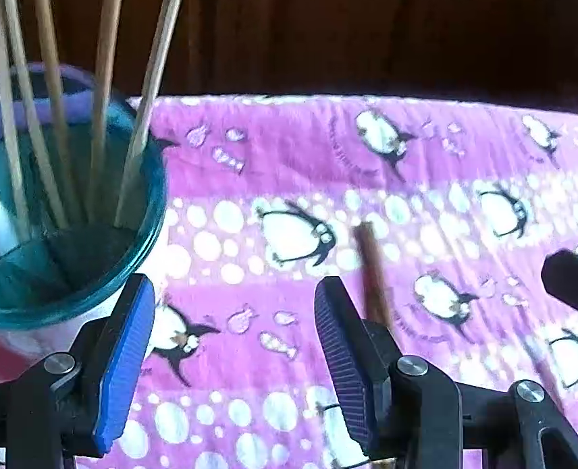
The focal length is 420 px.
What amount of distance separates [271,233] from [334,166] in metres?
0.072

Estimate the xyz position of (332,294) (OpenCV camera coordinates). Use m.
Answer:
(0.012, 0.016, 0.113)

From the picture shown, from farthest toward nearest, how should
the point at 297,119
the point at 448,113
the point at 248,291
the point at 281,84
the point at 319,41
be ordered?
the point at 281,84
the point at 319,41
the point at 448,113
the point at 297,119
the point at 248,291

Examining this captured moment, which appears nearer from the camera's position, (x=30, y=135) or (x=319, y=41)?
(x=30, y=135)

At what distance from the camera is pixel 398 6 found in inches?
28.40

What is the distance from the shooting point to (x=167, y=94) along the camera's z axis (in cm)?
77.3

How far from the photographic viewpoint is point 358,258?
298 mm

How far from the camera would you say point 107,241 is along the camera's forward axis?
16.5 cm

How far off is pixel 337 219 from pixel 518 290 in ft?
0.537

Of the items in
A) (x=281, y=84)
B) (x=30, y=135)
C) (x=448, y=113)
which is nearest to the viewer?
(x=30, y=135)

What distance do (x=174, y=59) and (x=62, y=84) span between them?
0.612m

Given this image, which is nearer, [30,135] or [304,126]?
[30,135]

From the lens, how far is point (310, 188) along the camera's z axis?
0.315 meters

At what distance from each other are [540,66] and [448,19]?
1.144ft

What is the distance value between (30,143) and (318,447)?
22.6 cm

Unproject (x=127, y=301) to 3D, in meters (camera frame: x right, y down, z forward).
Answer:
(-0.042, 0.018, 0.103)

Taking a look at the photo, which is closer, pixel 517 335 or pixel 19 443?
pixel 19 443

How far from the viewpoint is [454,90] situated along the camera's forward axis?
3.045ft

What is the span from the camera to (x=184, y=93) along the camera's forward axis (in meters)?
0.782

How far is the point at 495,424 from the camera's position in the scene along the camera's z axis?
7.3 centimetres

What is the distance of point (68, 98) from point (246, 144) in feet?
0.486

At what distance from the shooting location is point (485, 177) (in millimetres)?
344

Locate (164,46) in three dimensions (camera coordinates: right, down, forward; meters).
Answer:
(-0.046, -0.071, 0.140)
